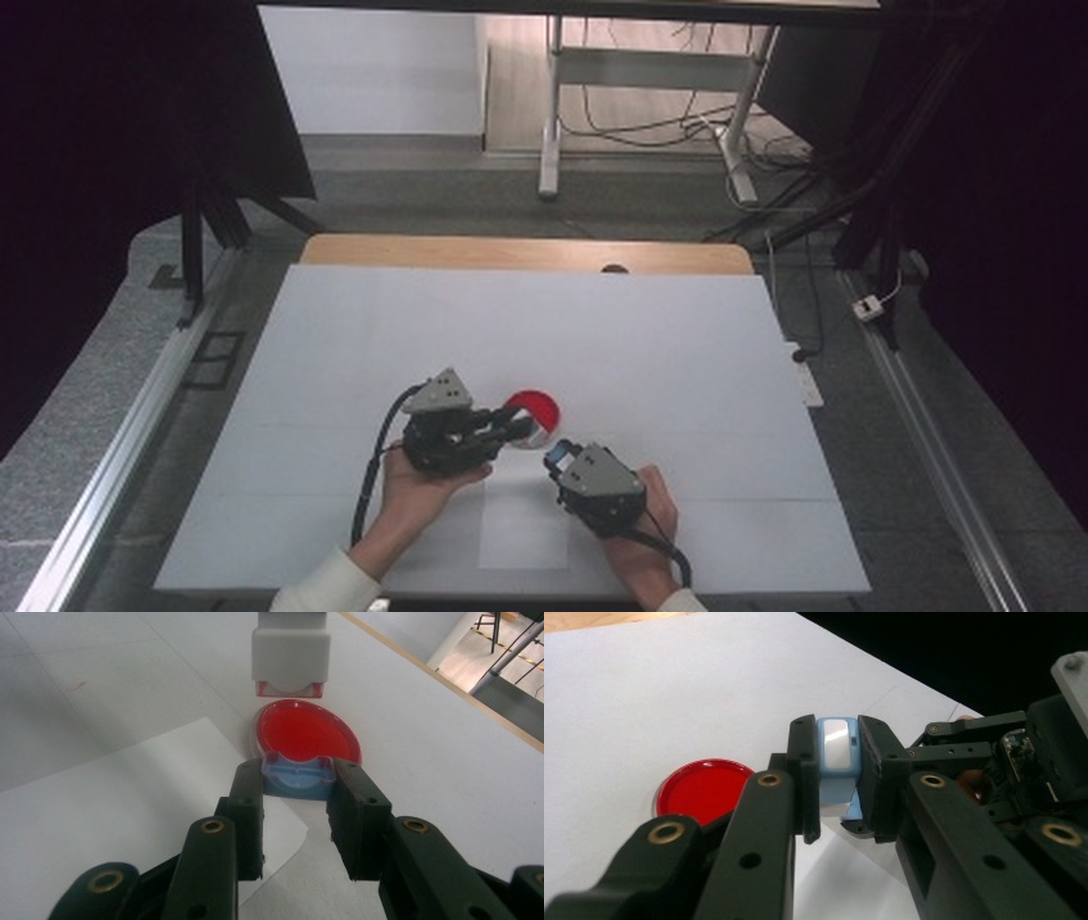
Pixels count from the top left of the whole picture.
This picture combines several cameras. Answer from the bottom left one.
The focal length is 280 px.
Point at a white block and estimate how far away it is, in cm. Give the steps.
Position in the image: (291, 656)
Edges: (252, 654), (328, 654)
Size in pixels = 328 − 252 = 76 px
Real size ≈ 2.3 cm
Distance from the camera = focal length × real size ÷ size in pixels = 280 × 2.3 ÷ 76 = 8.5 cm
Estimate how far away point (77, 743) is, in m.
0.148
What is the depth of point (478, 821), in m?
0.214
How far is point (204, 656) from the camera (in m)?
0.235
